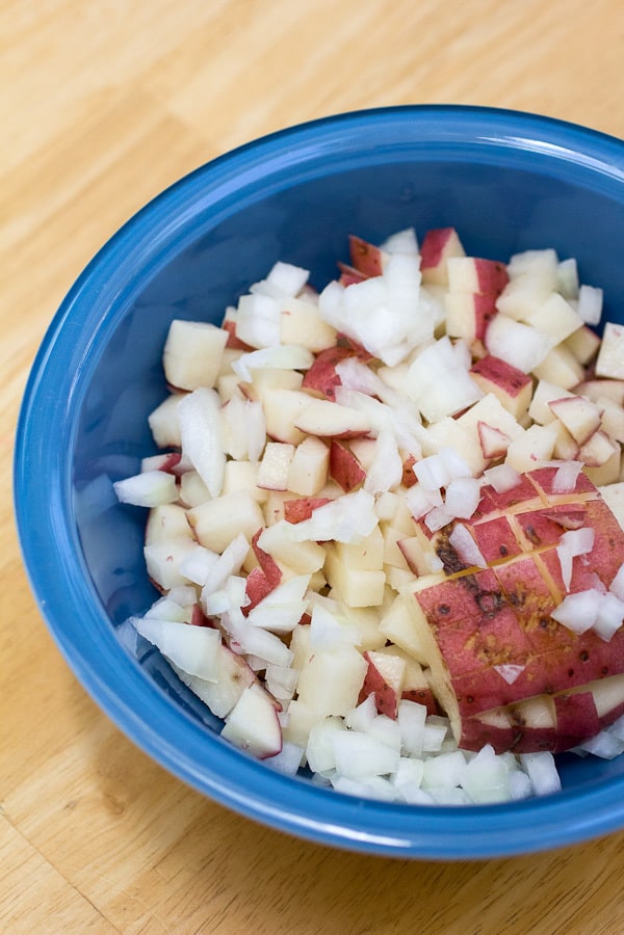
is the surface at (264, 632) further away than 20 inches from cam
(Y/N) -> N
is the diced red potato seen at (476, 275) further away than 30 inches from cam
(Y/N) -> N
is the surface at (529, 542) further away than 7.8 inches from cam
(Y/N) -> Y
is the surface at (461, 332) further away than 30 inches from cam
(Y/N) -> N
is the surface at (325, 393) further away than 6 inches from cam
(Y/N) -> Y
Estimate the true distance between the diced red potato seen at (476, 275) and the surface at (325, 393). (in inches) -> 2.1 inches
